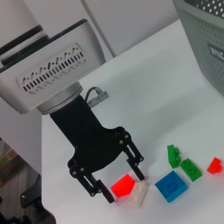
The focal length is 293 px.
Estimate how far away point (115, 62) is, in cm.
75.6
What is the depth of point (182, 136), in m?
0.450
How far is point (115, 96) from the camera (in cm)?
63.1
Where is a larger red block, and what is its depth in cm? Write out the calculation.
Pixel: (122, 185)
Edge pixels: (115, 194), (133, 179)
Span in pixels = √((133 - 115)² + (194 - 179)²) = 23 px
Real span ≈ 3.3 cm
Distance from the camera = focal length · real span / span in pixels = 293 · 3.3 / 23 = 42.0 cm
